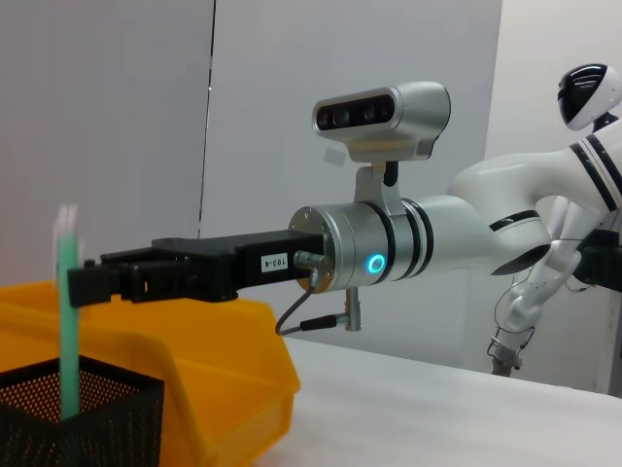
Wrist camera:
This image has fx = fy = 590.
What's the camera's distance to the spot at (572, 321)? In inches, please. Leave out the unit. 99.7
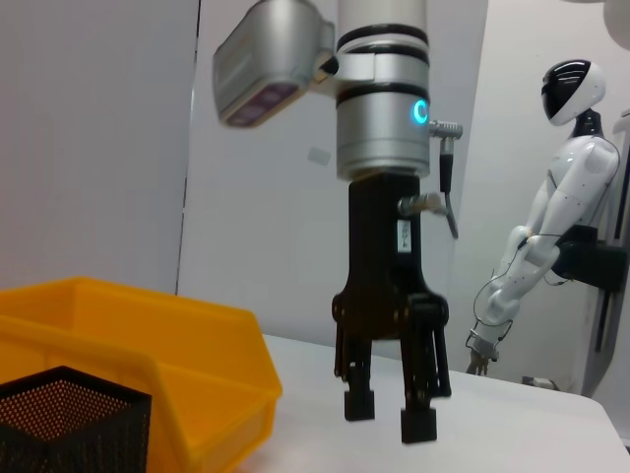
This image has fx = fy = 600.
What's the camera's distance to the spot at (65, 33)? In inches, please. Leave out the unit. 24.2
